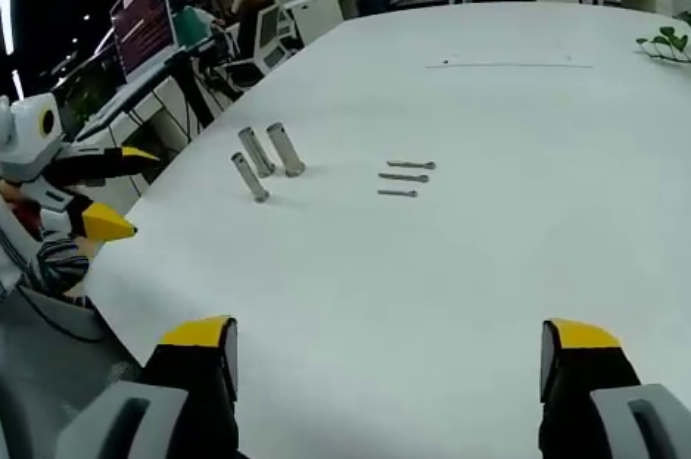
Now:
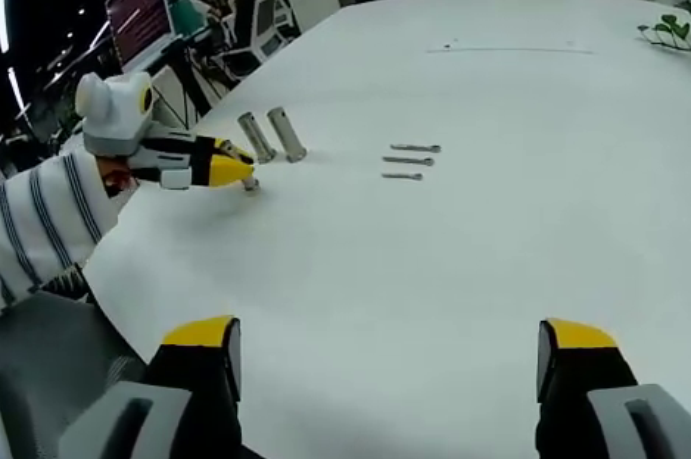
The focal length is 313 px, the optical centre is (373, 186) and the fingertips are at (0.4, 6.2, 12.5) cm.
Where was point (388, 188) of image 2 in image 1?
[385, 203]
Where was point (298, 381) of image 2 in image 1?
[296, 389]
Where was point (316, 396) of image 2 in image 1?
[313, 404]
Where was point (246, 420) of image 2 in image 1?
[245, 426]
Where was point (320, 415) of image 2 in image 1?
[317, 423]
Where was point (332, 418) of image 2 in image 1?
[329, 425]
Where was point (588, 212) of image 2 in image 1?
[585, 224]
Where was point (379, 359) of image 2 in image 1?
[376, 368]
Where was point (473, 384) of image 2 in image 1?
[474, 391]
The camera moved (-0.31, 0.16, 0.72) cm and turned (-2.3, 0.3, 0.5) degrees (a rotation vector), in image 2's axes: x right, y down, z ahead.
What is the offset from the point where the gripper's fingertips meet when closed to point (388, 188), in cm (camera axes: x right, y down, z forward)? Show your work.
Match in image 1: (385, 203)
Lens distortion: small
Without the rotation = (385, 203) rotated by (2.3, -0.3, -0.5) degrees = (383, 190)
Parallax in x = 383 − 388 = -5 px, too small to triangulate
Depth by eye ≈ 28.2 cm
Right of the camera = (x − centre x) × depth ÷ focal length = (388 − 373) × 28.2 ÷ 313 = 1.4 cm
Down from the camera = (y − centre y) × depth ÷ focal length = (188 − 186) × 28.2 ÷ 313 = 0.2 cm
Offset = (right, down, depth) − fingertips = (1.4, 0.2, 28.2) − (0.4, 6.2, 12.5) = (1.0, -6.0, 15.7) cm
Is that point where the fingertips would close? no
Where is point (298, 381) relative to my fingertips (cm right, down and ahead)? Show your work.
Match in image 1: (296, 389)
Lens distortion: too large to triangulate
Depth by eye ≈ 17.3 cm
Right of the camera ≈ -5.0 cm
Down from the camera ≈ 12.9 cm
Offset = (right, down, depth) − fingertips = (-5.0, 12.9, 17.3) − (0.4, 6.2, 12.5) = (-5.4, 6.7, 4.8) cm
Is that point where the fingertips would close? no
